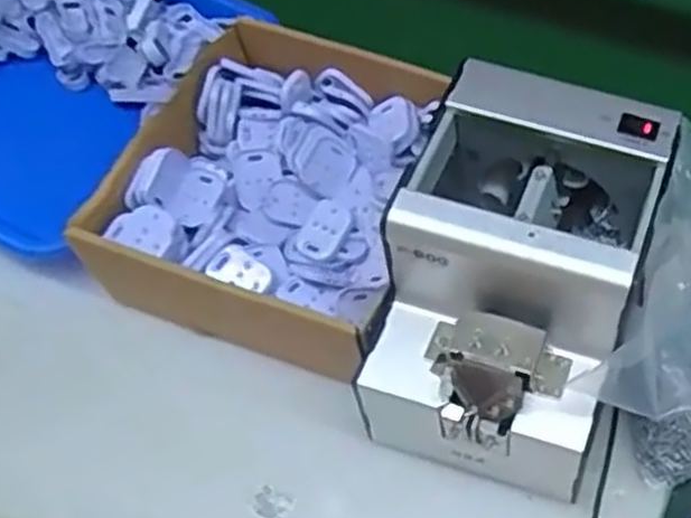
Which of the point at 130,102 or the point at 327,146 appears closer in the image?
the point at 327,146

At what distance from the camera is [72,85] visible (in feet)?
2.24

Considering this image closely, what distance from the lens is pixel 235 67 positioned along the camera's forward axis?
595 millimetres

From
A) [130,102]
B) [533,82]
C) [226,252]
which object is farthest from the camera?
[130,102]

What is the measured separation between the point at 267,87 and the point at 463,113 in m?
0.19

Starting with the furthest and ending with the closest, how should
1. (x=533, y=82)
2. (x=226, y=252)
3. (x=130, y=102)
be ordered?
(x=130, y=102), (x=226, y=252), (x=533, y=82)

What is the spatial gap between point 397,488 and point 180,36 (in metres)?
0.39

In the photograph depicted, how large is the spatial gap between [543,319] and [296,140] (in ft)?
0.76

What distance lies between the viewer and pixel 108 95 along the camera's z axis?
669 mm

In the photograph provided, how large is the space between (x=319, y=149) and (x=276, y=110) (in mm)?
40

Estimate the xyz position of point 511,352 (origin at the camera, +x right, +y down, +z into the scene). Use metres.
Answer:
(0.081, 0.046, 0.403)

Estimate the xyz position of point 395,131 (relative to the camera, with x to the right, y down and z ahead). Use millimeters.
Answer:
(36, -83, 568)

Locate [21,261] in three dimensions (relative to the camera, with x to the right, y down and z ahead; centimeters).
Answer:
(-19.3, 0.4, 58.1)

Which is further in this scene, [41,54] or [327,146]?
[41,54]

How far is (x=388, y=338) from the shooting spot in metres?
0.45

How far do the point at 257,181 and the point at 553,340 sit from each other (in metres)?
0.24

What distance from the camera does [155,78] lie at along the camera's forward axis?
2.182 ft

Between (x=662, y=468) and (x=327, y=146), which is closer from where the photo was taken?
(x=662, y=468)

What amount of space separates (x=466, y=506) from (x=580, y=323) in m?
0.12

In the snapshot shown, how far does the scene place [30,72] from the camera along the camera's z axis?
698mm

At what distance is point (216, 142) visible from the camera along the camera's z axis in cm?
59.6

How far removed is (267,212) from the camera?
1.861 ft

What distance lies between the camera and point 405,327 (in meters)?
0.45
